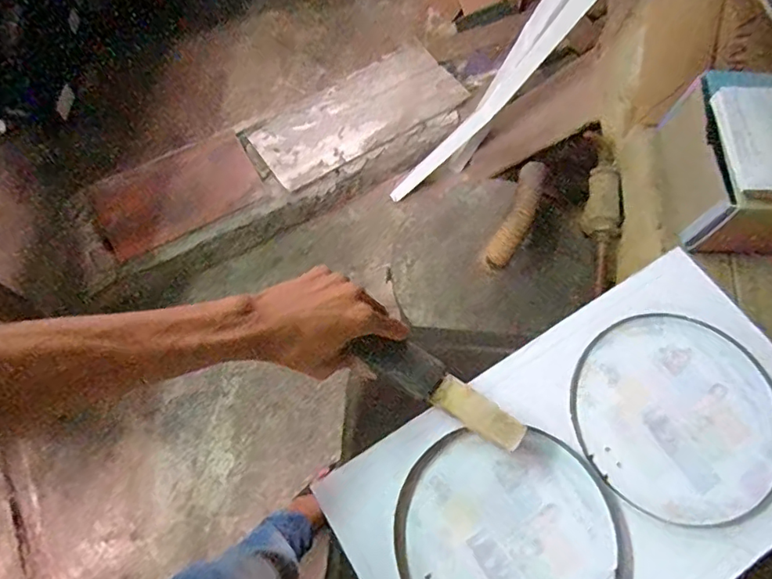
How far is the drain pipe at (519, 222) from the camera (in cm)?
96.8
